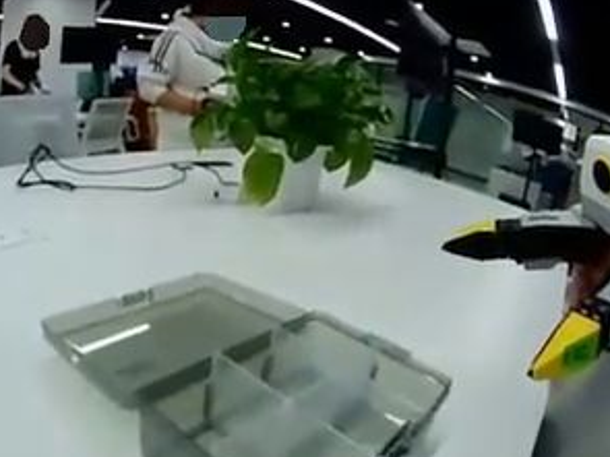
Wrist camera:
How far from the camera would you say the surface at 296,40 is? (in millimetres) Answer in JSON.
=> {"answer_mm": 5223}
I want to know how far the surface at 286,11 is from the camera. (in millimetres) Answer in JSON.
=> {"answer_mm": 5061}
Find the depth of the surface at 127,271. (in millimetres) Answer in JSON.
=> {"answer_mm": 427}
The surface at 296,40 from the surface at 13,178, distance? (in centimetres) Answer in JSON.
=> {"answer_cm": 501.8}
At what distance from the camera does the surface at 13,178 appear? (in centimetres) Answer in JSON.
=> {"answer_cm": 78.9}
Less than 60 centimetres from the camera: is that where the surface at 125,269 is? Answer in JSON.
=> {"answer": true}
